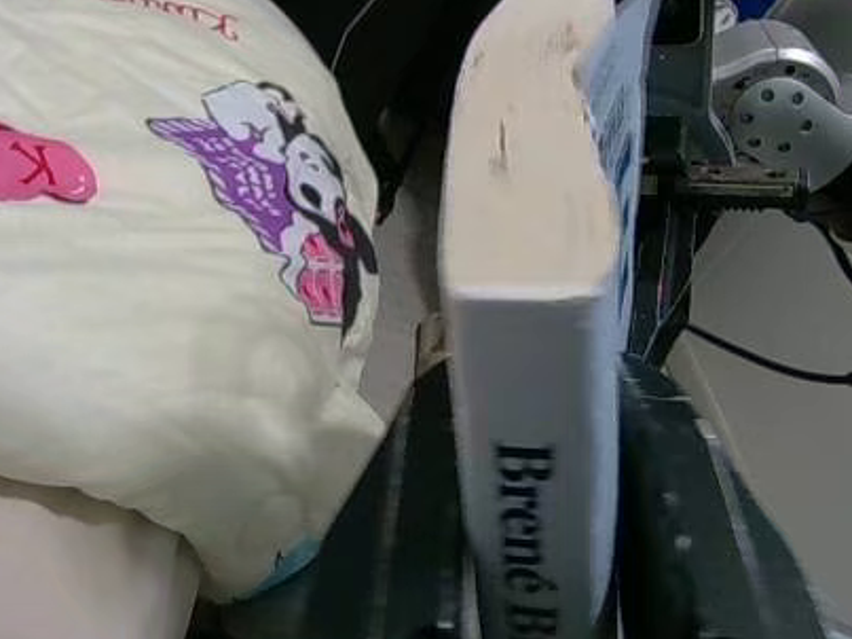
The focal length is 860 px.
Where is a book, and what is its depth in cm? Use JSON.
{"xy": [546, 121], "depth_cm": 7.6}
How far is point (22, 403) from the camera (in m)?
0.36
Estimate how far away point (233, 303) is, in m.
0.45
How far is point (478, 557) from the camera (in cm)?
7.2
